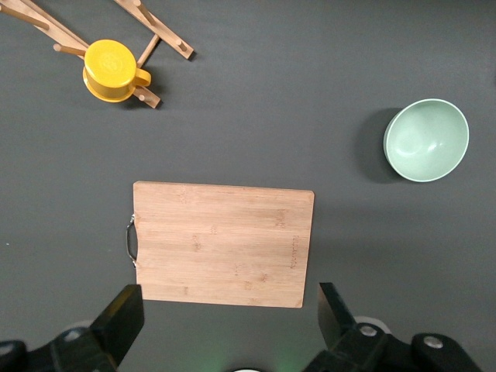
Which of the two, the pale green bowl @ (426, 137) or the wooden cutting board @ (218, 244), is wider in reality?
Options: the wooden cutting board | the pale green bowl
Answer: the wooden cutting board
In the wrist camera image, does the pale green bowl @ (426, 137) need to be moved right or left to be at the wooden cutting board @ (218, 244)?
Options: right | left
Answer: left
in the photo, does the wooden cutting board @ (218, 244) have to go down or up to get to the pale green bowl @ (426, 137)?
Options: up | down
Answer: up
